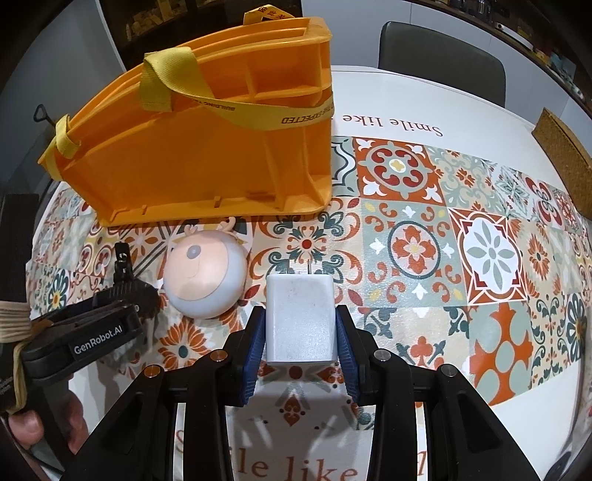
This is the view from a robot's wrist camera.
> Which image direction, left or right, takes a centred tool away from the orange organizer near (x=200, y=163)? Return JSON.
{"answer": "right"}
> Should a rope on the orange organizer near (x=200, y=163) be pulled leftwards to centre it in the frame? Return JSON.
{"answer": "no"}
